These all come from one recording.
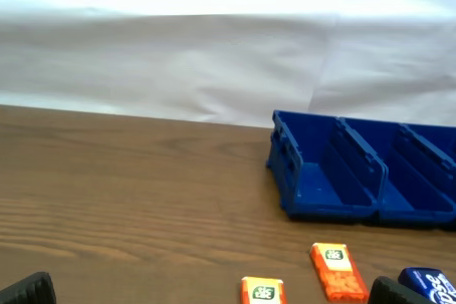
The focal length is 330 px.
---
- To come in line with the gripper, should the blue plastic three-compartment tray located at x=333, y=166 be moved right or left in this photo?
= left
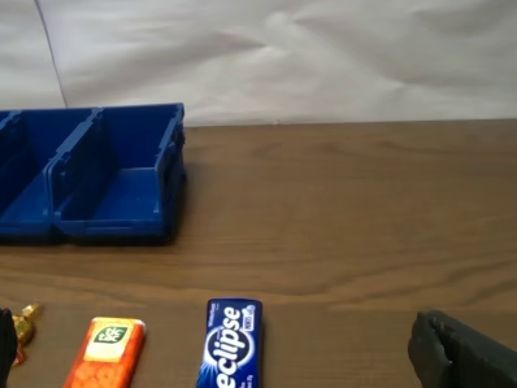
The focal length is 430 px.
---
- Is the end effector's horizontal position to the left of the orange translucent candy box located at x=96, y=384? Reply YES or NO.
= NO.
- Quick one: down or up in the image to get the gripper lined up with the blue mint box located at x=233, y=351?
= down
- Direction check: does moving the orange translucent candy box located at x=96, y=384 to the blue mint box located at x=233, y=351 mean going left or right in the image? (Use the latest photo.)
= right
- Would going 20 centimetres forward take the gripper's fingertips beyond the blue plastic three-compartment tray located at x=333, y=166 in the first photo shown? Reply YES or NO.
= NO.
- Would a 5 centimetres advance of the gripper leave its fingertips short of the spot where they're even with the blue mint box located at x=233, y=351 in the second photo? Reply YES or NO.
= YES.
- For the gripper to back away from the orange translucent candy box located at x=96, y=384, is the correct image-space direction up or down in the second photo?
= up
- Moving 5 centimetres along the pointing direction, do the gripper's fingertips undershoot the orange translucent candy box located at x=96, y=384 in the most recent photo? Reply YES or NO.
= YES.
